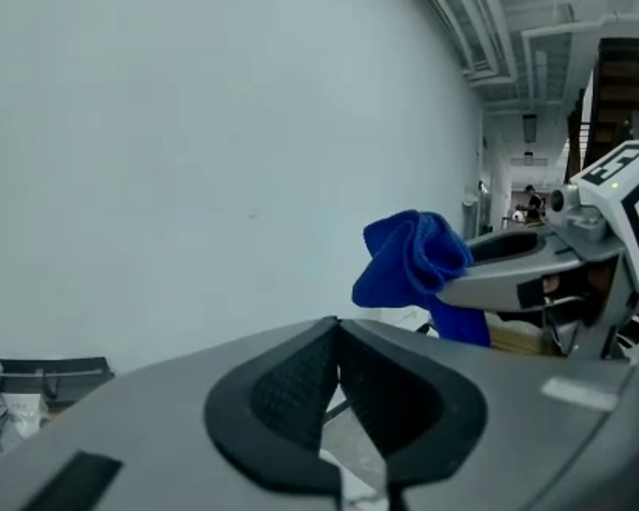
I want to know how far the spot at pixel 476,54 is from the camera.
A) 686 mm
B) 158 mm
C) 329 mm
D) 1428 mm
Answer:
D
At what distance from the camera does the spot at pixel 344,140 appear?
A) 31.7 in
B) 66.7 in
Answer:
A
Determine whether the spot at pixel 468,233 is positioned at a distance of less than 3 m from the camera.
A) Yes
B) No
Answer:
A
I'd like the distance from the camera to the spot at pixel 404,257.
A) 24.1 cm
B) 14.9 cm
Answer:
B
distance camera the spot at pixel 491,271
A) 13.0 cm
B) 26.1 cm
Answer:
A
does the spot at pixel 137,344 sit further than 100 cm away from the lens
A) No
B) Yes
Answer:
A
